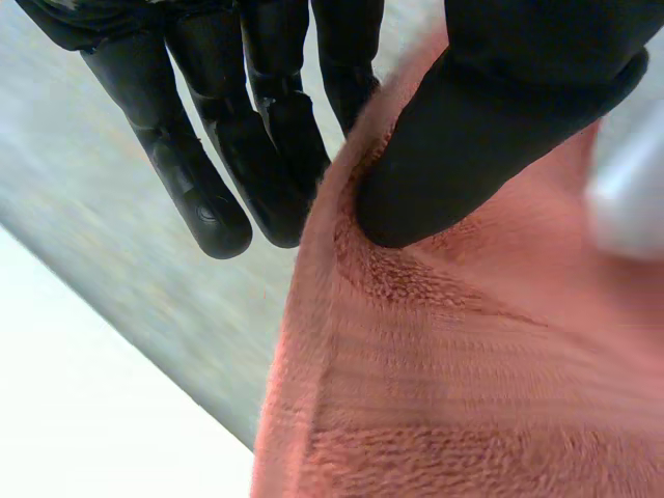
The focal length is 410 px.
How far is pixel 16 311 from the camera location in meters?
0.56

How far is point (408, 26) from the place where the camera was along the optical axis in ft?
1.98

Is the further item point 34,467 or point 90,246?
point 90,246

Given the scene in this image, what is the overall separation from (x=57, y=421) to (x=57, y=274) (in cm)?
22.4

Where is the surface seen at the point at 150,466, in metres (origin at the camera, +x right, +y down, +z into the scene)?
(-0.226, 0.266, 0.502)

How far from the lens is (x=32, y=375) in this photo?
1.715ft

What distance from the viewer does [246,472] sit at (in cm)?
55.6

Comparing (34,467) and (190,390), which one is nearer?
(34,467)

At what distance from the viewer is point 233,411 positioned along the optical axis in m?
0.61

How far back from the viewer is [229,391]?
2.010 ft

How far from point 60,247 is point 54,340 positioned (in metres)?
0.15

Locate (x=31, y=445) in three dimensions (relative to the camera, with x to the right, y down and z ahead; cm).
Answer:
(-36.6, 23.5, 49.0)

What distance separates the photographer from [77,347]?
1.829 feet

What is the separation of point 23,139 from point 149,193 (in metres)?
0.21

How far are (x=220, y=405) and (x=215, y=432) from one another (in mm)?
40

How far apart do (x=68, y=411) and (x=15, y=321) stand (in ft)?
0.51

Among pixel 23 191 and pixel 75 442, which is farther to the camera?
pixel 23 191

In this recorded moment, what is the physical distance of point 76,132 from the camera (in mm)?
617

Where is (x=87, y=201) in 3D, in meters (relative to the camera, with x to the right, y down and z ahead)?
(-0.375, -0.078, 0.618)

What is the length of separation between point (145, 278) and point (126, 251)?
5.1cm

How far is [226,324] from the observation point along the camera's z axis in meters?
0.61
